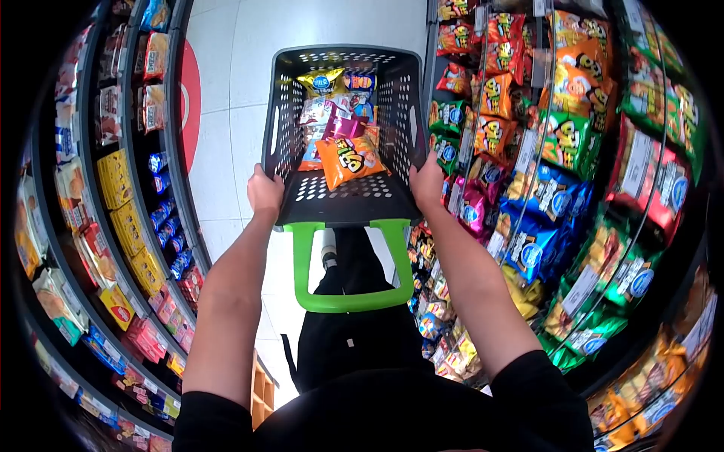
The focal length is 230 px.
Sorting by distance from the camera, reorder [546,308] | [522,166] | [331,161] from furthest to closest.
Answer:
[331,161]
[522,166]
[546,308]

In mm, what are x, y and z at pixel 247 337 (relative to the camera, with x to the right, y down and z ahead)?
(-142, 119, 220)

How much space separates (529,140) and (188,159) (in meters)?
1.45

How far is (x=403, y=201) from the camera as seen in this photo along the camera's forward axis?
677 millimetres

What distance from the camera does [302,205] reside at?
2.038ft

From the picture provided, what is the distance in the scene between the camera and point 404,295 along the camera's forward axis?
416 millimetres

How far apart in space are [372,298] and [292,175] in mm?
493

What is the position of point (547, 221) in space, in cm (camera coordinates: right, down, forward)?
(41.3, -2.9, 42.6)

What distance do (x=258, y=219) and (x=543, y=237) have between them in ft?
2.02

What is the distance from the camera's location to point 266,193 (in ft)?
1.49

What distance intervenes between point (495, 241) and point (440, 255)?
24.9 cm

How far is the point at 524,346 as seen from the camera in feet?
0.65

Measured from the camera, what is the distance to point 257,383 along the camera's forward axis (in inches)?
62.30

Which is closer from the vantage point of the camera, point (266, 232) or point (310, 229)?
point (266, 232)

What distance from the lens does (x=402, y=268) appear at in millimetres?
458

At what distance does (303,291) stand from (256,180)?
258 mm

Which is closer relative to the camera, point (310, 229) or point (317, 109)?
point (310, 229)

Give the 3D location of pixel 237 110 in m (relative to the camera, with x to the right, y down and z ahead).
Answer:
(-0.631, -0.586, 0.847)

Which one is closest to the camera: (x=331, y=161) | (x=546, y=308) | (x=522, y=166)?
(x=546, y=308)

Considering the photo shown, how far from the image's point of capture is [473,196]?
0.70 meters

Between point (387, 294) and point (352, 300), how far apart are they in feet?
0.21

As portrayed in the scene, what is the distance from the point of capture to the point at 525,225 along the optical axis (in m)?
0.47

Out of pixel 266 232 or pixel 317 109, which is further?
pixel 317 109
